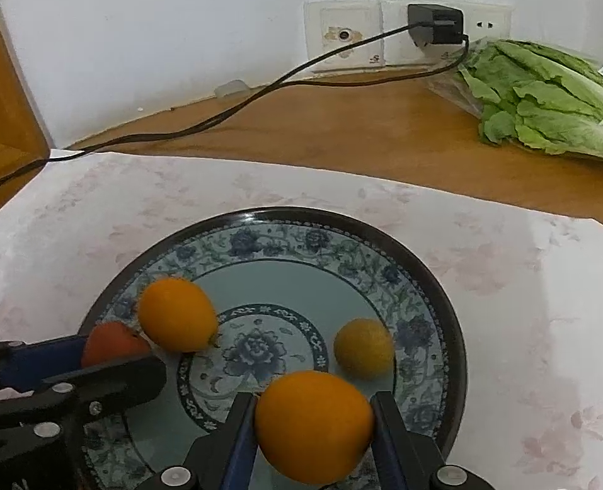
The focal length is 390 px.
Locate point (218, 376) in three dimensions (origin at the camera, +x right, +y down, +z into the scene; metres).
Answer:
(-0.037, 0.056, 0.158)

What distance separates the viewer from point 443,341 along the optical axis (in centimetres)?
14.6

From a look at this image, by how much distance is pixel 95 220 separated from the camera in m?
0.268

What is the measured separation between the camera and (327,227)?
0.665 ft

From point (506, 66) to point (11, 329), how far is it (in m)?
0.449

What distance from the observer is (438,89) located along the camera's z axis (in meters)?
0.328

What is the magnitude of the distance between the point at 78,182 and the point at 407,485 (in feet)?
1.199

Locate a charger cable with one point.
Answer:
(203, 123)

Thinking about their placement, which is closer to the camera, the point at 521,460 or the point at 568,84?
the point at 521,460

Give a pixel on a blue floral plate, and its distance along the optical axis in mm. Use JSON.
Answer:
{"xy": [416, 271], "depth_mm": 171}

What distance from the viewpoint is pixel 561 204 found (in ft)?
0.769

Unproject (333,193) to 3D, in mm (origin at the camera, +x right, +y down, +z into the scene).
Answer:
(21, -34, 254)

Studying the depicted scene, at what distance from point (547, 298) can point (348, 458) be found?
141 millimetres

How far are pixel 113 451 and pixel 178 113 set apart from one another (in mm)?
370

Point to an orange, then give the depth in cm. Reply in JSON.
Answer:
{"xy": [312, 425], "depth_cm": 9.5}

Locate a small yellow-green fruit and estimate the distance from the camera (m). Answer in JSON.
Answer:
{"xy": [363, 348], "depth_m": 0.142}

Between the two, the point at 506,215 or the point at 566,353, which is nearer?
the point at 566,353

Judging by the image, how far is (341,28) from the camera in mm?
396

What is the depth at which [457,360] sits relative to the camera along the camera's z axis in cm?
13.6

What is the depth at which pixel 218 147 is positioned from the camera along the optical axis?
1.088 ft

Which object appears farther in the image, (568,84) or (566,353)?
(568,84)
